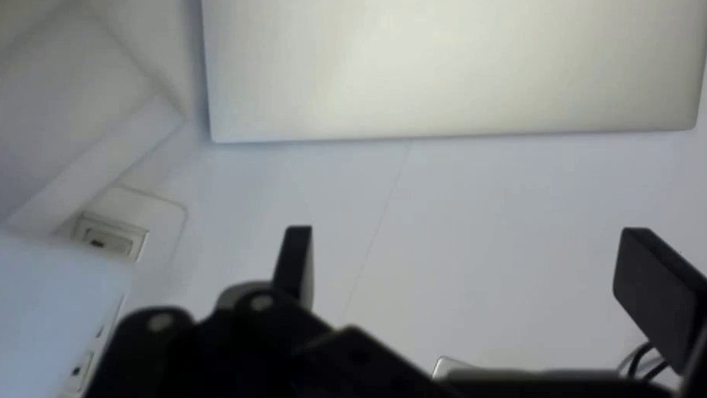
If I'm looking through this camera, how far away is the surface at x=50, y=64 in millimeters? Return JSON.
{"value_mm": 320}
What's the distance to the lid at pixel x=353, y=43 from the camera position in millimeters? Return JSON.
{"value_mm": 349}
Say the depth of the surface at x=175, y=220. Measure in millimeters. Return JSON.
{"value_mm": 353}
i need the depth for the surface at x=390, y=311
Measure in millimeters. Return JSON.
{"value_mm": 393}
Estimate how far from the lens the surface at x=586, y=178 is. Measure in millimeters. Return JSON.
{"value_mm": 407}
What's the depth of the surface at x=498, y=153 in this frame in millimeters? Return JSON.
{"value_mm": 390}
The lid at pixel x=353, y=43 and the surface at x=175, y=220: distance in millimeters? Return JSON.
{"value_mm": 156}
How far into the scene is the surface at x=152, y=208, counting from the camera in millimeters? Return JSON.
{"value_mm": 348}
